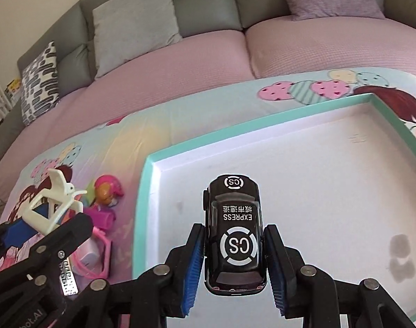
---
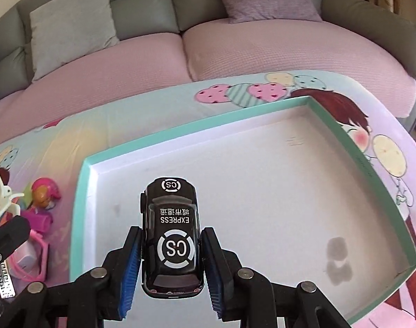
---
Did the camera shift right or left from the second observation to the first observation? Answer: left
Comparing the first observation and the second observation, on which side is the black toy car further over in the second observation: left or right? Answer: left
